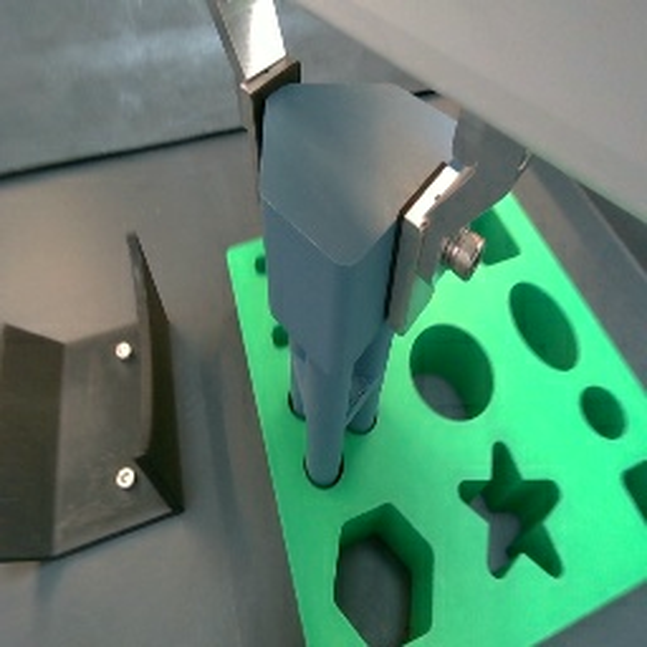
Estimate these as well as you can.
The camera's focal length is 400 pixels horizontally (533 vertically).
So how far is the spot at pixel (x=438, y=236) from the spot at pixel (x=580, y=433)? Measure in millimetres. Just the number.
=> 179
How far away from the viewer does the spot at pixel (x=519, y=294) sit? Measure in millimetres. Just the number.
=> 287
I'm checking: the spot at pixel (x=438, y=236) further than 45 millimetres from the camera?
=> yes
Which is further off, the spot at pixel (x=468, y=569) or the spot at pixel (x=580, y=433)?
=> spot at pixel (x=580, y=433)
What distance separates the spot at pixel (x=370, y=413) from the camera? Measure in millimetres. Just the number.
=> 211
